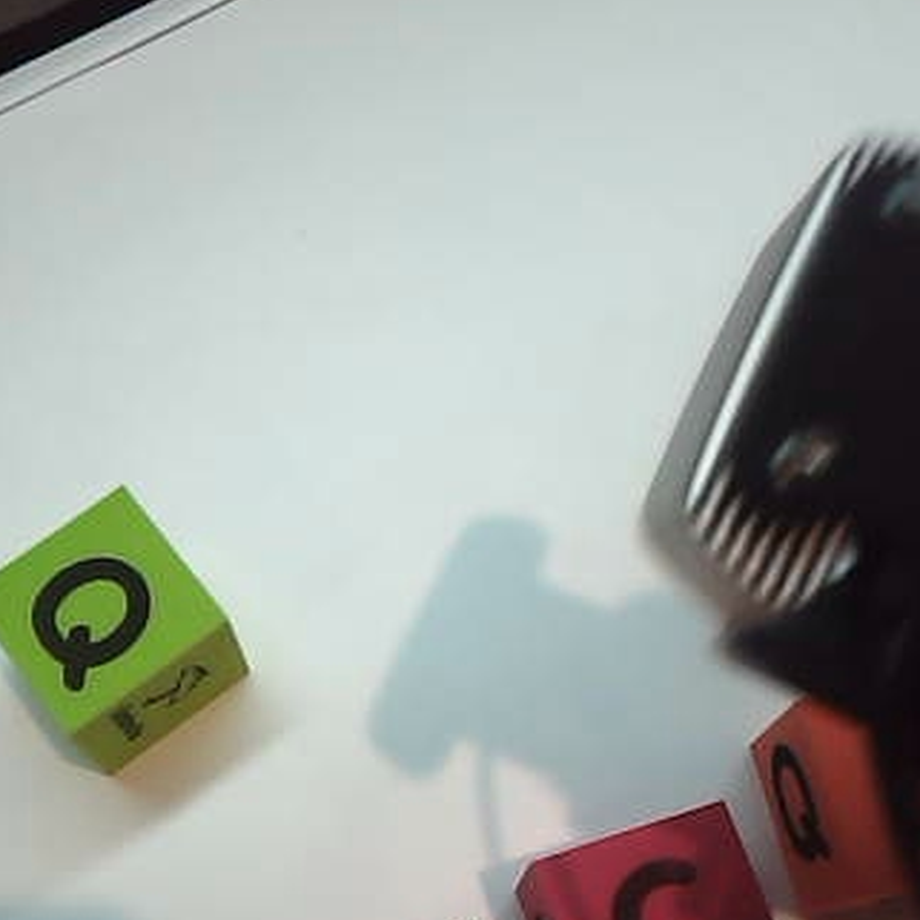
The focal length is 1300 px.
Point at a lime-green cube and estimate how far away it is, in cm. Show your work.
Pixel: (113, 631)
Edges: (48, 537), (180, 724)
Apparent size = √((180 − 48)² + (724 − 537)²) = 229 px
Physical size ≈ 6.6 cm
Depth = focal length × physical size / apparent size = 1300 × 6.6 / 229 = 37.5 cm
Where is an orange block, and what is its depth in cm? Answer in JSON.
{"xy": [815, 760], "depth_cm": 33.0}
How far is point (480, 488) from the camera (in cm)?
40.6
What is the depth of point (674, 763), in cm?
37.6
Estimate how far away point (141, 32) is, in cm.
46.7
